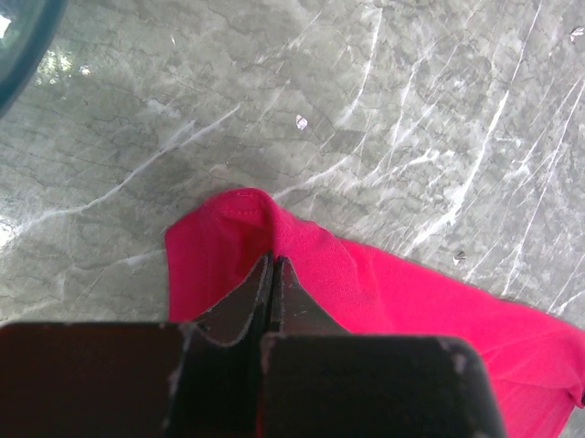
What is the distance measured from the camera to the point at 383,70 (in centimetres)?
19.7

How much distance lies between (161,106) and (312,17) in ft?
0.27

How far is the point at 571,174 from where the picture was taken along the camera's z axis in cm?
33.3

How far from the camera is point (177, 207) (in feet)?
0.53

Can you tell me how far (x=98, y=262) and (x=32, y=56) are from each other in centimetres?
8.0

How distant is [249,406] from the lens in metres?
0.07

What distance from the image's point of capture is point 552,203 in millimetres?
330

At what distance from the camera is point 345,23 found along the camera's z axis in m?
0.18

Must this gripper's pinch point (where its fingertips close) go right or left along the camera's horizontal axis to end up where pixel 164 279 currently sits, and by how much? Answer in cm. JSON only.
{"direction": "left", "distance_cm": 5.3}

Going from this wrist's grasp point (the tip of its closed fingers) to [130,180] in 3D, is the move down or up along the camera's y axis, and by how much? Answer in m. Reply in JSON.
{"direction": "up", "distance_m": 0.035}

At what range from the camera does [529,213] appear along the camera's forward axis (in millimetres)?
315

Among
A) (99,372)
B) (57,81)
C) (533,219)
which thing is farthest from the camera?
(533,219)

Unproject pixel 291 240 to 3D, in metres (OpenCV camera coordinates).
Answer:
(0.000, 0.010, 0.182)

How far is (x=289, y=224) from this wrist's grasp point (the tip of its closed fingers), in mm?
39

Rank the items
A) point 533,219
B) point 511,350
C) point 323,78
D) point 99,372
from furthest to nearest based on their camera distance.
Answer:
point 511,350 > point 533,219 > point 323,78 > point 99,372

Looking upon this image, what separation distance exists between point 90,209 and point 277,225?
0.269ft

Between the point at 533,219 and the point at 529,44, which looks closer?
the point at 529,44

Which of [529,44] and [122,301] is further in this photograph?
[529,44]

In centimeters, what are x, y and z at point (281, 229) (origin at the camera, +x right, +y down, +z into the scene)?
(-0.5, 0.4, 17.8)

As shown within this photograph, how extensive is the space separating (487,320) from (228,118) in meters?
0.28

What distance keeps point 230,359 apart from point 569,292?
19.23 inches

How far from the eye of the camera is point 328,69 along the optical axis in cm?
18.0

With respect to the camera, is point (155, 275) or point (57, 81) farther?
point (155, 275)

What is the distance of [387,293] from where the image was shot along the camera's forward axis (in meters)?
0.24

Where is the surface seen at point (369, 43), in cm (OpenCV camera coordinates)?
(4.1, -9.4, 18.8)

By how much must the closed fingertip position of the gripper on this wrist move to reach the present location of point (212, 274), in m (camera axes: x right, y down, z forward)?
(-0.032, 0.008, 0.023)

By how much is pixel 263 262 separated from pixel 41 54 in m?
0.11
